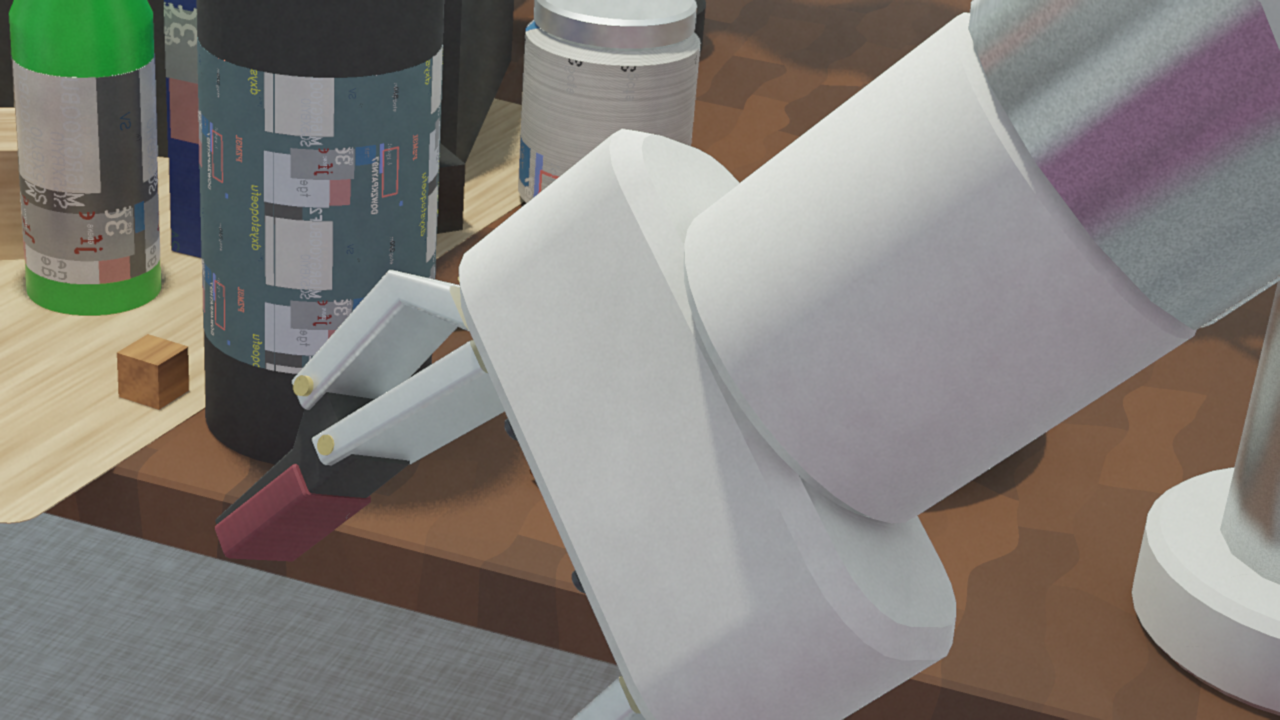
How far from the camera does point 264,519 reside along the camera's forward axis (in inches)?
17.93

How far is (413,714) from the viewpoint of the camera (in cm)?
170.7

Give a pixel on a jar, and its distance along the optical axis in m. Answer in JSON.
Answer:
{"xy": [603, 80], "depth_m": 0.970}

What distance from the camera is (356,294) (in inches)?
30.04

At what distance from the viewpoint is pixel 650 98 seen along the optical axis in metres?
0.979

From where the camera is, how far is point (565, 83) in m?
0.977

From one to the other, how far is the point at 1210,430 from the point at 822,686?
54.5 centimetres

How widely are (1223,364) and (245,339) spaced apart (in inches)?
17.12

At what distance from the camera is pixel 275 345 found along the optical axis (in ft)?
2.523

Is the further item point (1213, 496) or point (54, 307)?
point (54, 307)

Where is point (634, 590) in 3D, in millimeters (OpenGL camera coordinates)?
(-1, -42, -383)

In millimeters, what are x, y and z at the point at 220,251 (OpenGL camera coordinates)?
(-153, 40, -766)

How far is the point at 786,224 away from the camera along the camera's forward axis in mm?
364

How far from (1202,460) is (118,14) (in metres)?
0.472

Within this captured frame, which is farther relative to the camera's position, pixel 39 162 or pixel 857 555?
pixel 39 162

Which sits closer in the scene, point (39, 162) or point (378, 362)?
point (378, 362)

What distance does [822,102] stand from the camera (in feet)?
3.941

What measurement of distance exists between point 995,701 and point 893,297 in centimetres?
37.4
